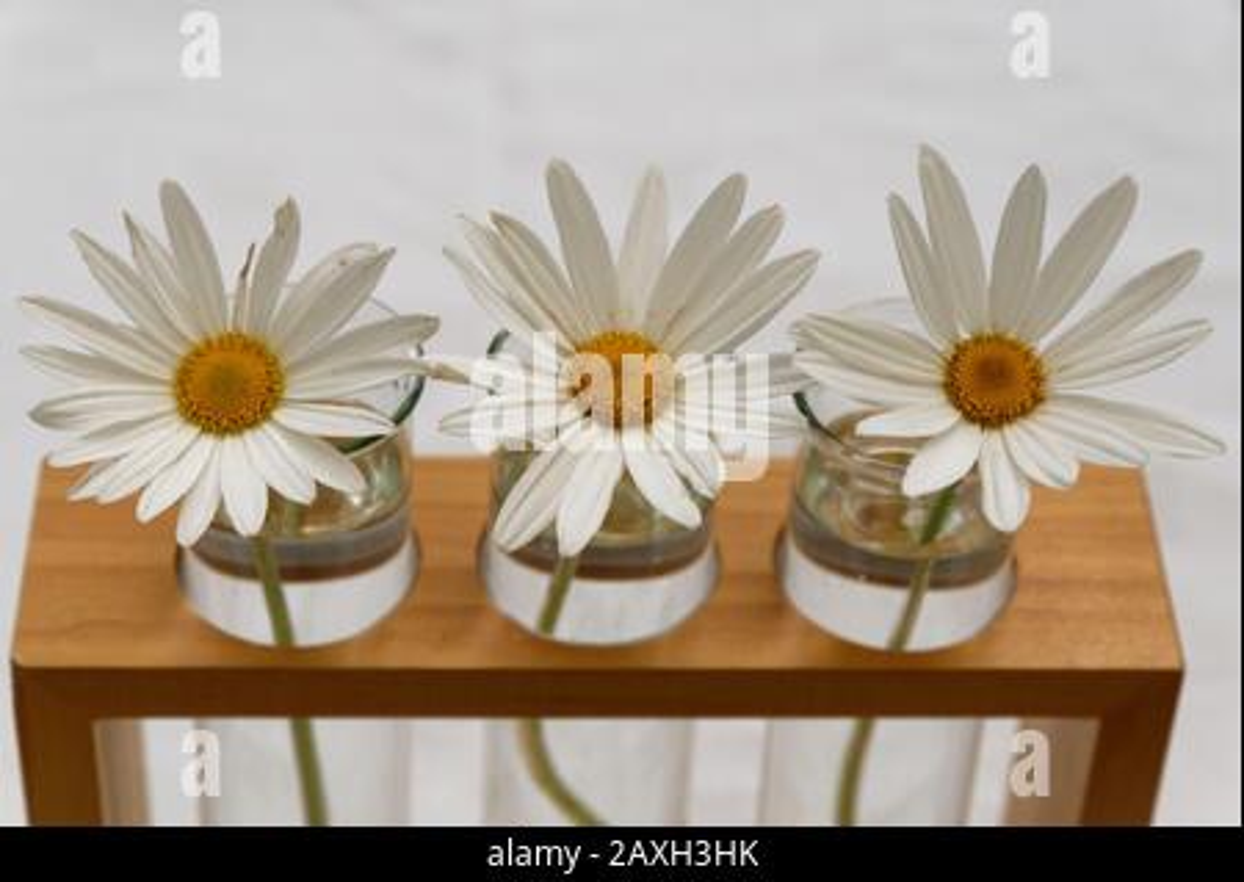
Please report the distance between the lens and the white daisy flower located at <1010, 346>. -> around 58 cm
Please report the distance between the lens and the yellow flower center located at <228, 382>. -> around 58 cm
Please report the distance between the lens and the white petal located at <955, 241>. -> around 58 cm
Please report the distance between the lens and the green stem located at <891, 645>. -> around 63 cm
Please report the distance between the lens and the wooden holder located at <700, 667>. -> around 63 cm
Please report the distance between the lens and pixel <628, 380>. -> around 58 cm
